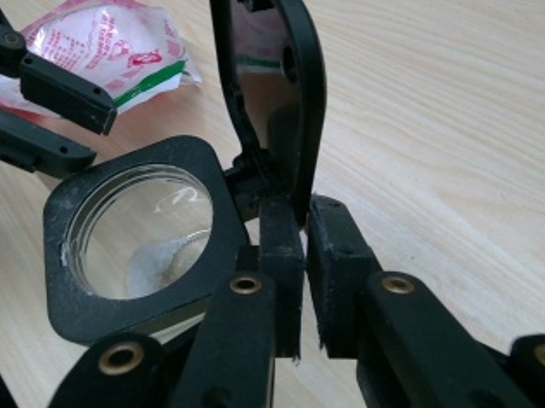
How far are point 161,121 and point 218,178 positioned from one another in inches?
6.49

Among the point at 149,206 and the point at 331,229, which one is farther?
the point at 149,206

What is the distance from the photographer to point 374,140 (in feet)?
0.82

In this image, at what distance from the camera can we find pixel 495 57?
278mm

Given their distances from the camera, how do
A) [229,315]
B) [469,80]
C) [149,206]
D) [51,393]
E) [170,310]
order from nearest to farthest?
[229,315] → [170,310] → [51,393] → [149,206] → [469,80]

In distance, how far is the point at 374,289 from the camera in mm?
69

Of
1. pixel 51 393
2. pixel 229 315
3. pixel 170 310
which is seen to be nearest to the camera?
pixel 229 315

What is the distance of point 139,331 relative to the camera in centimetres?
11.5

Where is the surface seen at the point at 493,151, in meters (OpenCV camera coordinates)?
(0.139, -0.033, 0.237)

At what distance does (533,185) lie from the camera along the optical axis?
22.2 centimetres

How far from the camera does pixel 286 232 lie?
83 mm

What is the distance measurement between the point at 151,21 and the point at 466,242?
0.792 ft

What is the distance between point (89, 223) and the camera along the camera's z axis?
147 mm

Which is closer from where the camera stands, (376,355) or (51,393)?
(376,355)

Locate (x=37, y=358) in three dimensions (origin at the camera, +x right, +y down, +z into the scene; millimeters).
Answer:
(-128, 84, 201)

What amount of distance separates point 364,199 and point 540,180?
0.10 meters

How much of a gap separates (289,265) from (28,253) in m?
0.23

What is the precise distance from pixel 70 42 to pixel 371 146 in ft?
0.78

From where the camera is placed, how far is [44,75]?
15.7 cm

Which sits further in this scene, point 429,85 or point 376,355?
point 429,85

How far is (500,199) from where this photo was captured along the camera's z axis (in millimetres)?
220

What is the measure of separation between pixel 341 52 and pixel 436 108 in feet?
0.29

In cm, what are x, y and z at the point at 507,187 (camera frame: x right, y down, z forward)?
(13.9, -1.0, 22.4)
